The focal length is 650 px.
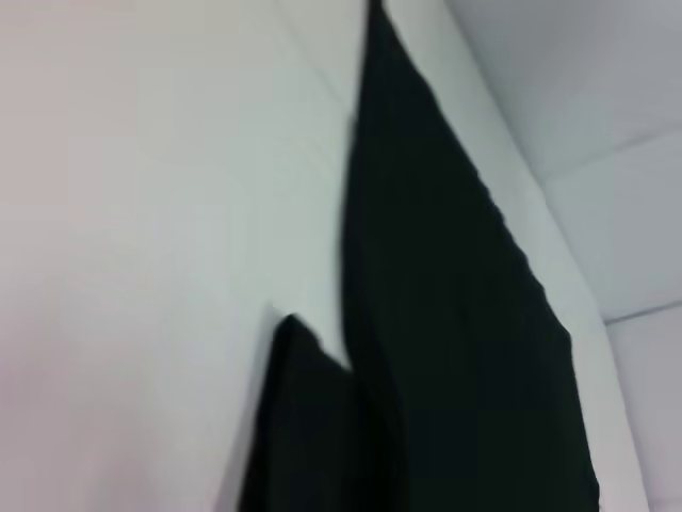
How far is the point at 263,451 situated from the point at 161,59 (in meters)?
0.161

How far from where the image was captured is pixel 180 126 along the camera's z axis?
0.861ft

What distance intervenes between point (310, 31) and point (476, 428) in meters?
0.289

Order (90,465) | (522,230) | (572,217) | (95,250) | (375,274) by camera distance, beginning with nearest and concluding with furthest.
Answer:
1. (90,465)
2. (95,250)
3. (375,274)
4. (522,230)
5. (572,217)

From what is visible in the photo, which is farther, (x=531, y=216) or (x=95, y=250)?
(x=531, y=216)

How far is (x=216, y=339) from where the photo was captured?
0.236 m

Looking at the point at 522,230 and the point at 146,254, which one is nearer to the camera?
the point at 146,254

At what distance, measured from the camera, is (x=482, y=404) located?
1.559 feet

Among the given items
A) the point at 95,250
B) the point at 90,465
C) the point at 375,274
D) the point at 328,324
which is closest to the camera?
the point at 90,465

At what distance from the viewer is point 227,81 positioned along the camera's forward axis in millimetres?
310

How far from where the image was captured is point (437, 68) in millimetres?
730

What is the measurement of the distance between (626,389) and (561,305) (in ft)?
1.321

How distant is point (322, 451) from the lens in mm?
269

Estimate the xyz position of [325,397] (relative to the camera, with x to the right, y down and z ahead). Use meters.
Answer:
(-0.004, 0.060, 0.283)

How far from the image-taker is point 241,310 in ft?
0.838

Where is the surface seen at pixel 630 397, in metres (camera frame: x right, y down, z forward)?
(0.549, 0.253, 1.216)

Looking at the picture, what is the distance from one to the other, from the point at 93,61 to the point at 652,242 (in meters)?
1.172

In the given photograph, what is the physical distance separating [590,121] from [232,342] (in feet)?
3.096

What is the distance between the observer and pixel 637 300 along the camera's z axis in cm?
129.7

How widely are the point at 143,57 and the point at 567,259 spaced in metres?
1.023

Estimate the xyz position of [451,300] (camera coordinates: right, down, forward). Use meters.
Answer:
(0.088, 0.030, 0.487)

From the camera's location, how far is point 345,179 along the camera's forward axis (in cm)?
39.8
